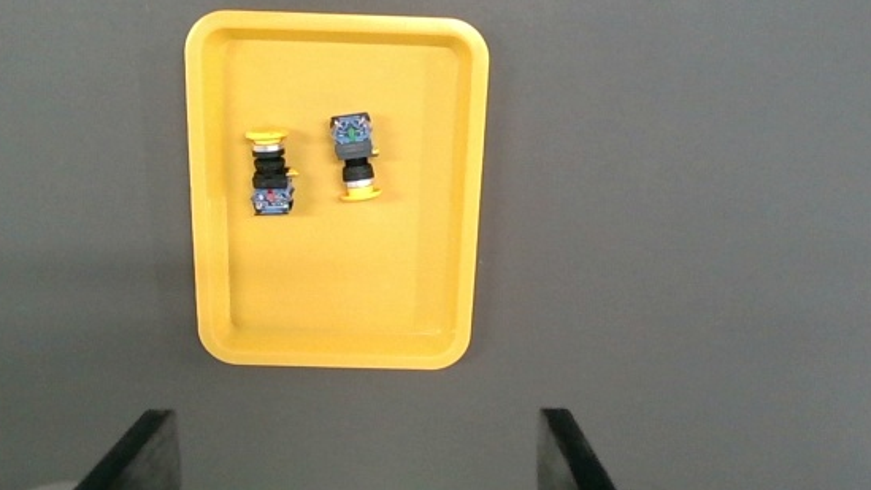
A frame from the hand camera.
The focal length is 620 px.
Input: How wide is the yellow tray, so I know how far to open the claw (cm)? Answer in JSON.
Output: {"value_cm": 26.7}
